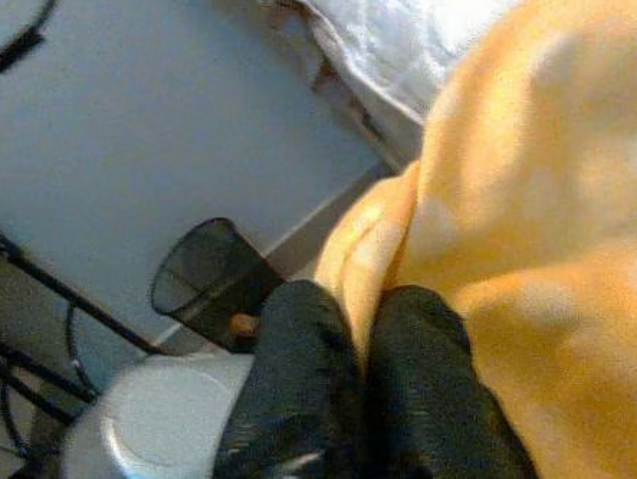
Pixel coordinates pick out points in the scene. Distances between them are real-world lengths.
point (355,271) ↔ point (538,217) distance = 3.5 centimeters.
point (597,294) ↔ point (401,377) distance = 4.3 centimeters.
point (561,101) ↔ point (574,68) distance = 0.5 centimeters.
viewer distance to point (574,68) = 9.3 centimeters.
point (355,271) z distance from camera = 8.7 centimeters.
